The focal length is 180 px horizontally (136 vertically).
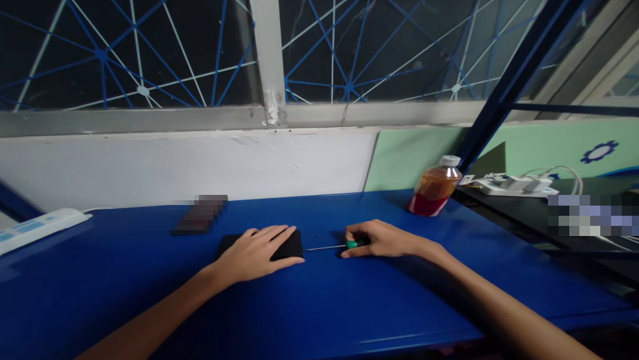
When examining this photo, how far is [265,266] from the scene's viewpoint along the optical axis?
274 mm

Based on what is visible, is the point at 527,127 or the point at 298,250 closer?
the point at 298,250

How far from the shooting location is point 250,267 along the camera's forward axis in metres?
0.261

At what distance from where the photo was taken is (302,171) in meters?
0.489

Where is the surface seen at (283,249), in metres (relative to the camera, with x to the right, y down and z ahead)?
(-0.063, 0.157, 0.307)

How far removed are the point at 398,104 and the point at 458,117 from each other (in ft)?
0.583

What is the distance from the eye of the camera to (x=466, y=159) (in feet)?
1.762

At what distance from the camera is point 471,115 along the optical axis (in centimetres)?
58.4

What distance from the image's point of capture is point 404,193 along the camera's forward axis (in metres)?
0.588

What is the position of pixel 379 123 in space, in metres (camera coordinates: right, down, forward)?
(0.163, -0.207, 0.540)

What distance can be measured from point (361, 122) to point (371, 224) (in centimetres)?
37.8

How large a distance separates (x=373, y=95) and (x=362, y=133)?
0.167 metres

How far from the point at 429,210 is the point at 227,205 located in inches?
20.03

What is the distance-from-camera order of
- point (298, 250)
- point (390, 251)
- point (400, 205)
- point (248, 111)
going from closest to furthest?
1. point (390, 251)
2. point (298, 250)
3. point (248, 111)
4. point (400, 205)

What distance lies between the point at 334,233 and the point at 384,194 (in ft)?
0.844

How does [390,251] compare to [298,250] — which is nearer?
[390,251]

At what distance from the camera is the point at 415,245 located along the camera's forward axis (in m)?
0.276

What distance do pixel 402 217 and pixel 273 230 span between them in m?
0.350

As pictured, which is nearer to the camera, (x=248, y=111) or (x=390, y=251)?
(x=390, y=251)

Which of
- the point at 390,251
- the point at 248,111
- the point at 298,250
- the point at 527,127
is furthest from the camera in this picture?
the point at 527,127

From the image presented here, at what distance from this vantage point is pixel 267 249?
0.289 meters

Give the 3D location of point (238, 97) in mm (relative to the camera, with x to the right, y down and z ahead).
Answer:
(-194, -256, 423)

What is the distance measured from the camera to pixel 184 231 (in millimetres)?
376
